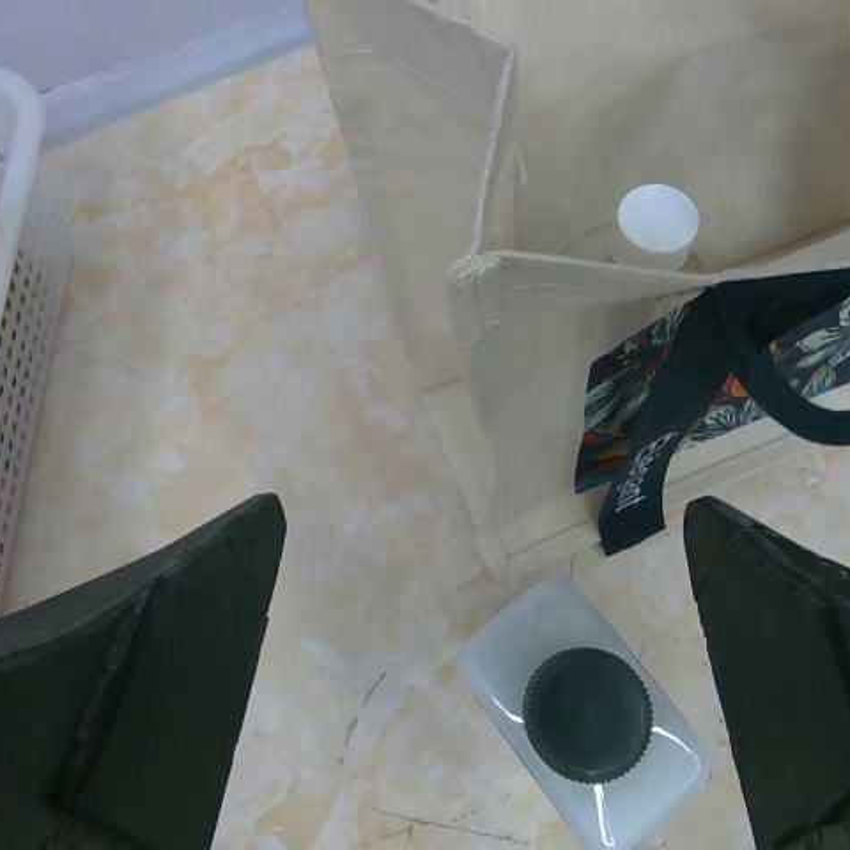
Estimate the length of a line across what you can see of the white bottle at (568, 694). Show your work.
Real size ≈ 7.3 cm
Edge pixels: (505, 610), (662, 819)
Apparent size = sqrt((662 - 505)^2 + (819 - 610)^2) = 261 px
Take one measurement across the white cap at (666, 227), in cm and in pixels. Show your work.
Real size ≈ 3.0 cm
Edge pixels: (614, 220), (697, 232)
Apparent size = sqrt((697 - 614)^2 + (232 - 220)^2) = 84 px
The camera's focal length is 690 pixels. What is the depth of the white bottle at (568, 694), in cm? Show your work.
Depth = focal length * real size / apparent size = 690 * 7.3 / 261 = 19.3 cm
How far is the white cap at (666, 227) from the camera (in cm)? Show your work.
Depth = focal length * real size / apparent size = 690 * 3.0 / 84 = 24.6 cm
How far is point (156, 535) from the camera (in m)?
0.384
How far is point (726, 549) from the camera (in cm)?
12.3
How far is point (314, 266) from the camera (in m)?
0.439
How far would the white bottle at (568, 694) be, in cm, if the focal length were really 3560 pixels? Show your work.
Depth = focal length * real size / apparent size = 3560 * 7.3 / 261 = 99.6 cm
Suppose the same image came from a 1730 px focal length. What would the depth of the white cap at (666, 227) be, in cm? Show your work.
Depth = focal length * real size / apparent size = 1730 * 3.0 / 84 = 61.8 cm
